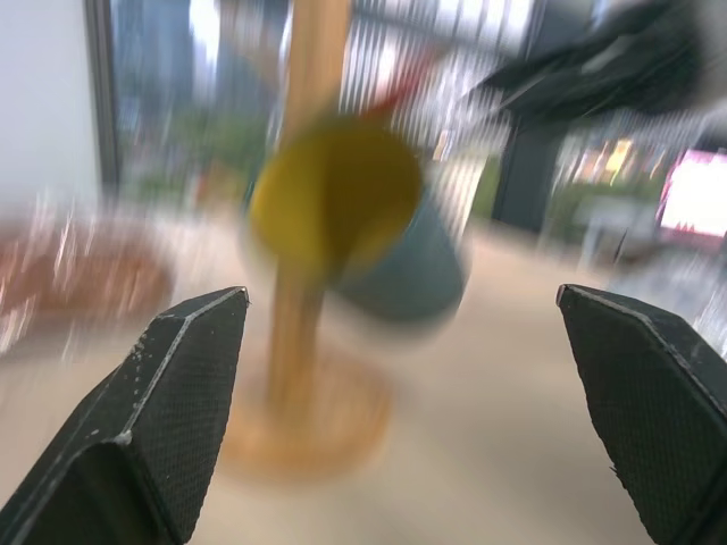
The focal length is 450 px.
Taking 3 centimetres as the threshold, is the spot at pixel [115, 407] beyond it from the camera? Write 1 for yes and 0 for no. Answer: 1
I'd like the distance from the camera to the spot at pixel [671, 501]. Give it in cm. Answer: 6.2 centimetres
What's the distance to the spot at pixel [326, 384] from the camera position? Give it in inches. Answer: 11.3 inches
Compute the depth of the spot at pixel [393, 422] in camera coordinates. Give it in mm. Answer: 276 millimetres
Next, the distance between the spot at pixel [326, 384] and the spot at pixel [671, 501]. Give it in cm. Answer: 23.8 centimetres
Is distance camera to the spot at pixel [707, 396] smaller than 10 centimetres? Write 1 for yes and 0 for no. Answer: 1
